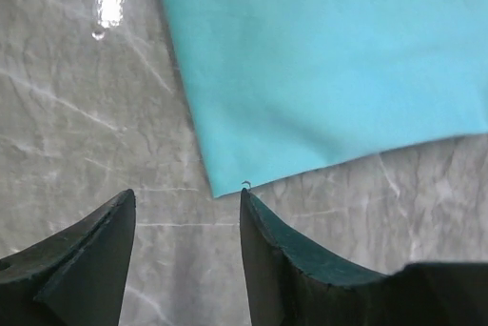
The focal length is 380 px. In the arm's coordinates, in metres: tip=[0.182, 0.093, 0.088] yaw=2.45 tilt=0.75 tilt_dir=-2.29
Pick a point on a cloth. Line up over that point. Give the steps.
Cloth: pixel (331, 46)
Spot straight below the gripper: (188, 167)
Error right in the image ≈ 0.075 m
Error up in the image ≈ 0.069 m
Image right, in the arm's axes = (cos(yaw), sin(yaw)) = (cos(2.45), sin(2.45)) = (-0.770, 0.638)
Image up, in the arm's axes = (-sin(yaw), cos(yaw)) = (-0.638, -0.770)
Move = error right × image right + error up × image up = 0.075 × (-0.770, 0.638) + 0.069 × (-0.638, -0.770) = (-0.102, -0.005) m
New position = tip + move = (0.182, 0.093) + (-0.102, -0.005) = (0.080, 0.088) m
Length of the move = √((-0.102)² + (-0.005)²) = 0.102 m
Lined up already (within 0.02 m)? 0.102 ≥ 0.02, so no
